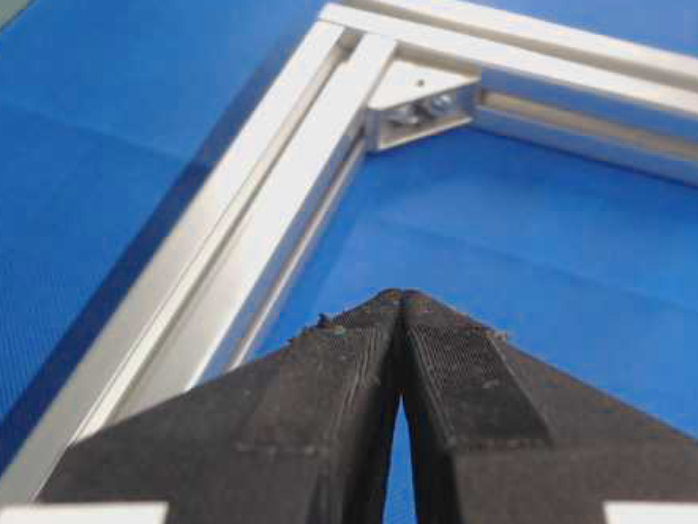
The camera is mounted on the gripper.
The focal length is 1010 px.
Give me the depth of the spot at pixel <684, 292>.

0.296m from the camera.

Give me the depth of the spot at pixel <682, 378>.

0.276m from the camera.

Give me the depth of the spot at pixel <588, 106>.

0.325m from the camera.

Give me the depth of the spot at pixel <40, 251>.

0.300m from the camera.

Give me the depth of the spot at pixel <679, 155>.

0.321m from the camera.

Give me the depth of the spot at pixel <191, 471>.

0.076m from the camera.

